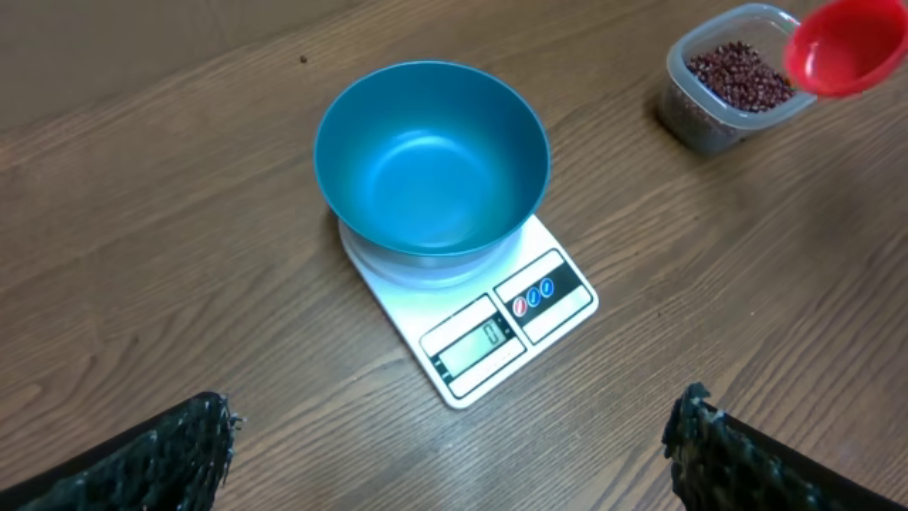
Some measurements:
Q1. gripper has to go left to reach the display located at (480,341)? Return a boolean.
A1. false

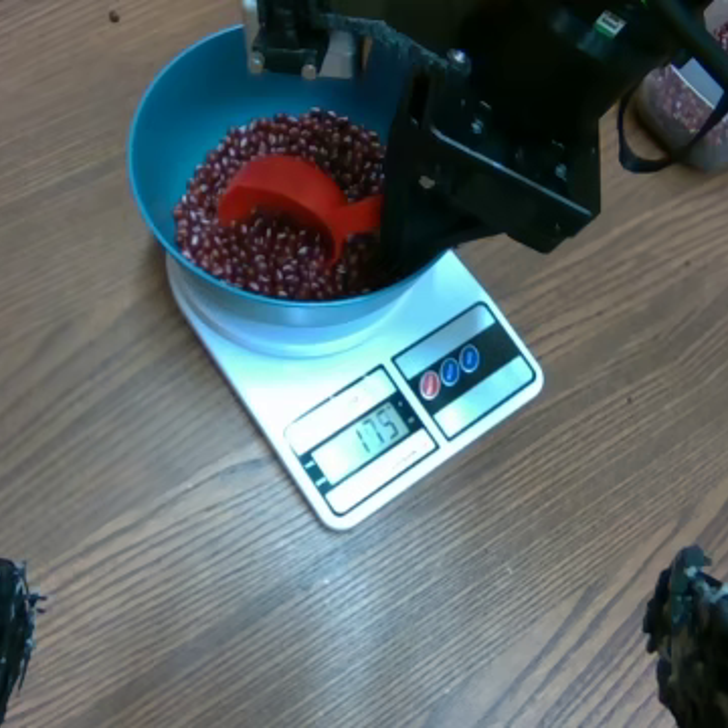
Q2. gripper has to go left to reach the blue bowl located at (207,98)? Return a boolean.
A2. true

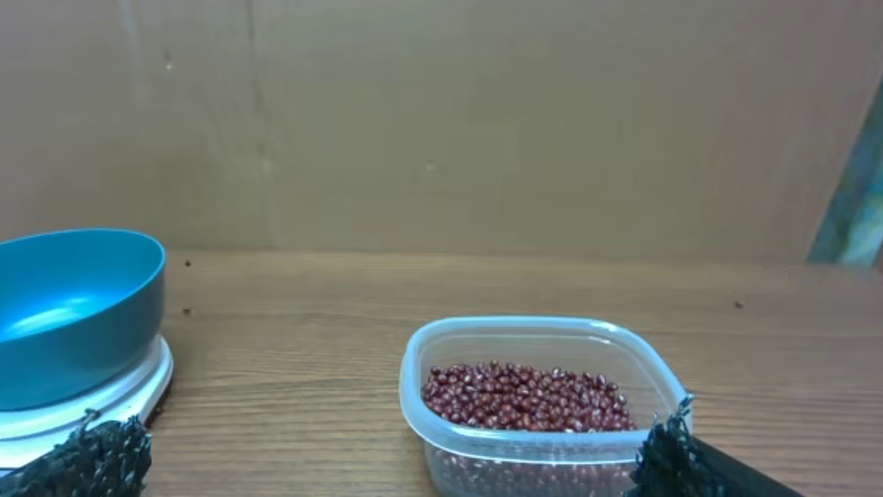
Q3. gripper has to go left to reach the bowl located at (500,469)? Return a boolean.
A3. false

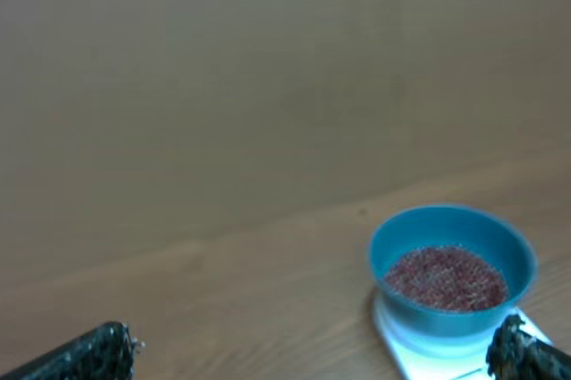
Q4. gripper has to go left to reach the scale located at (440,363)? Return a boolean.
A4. false

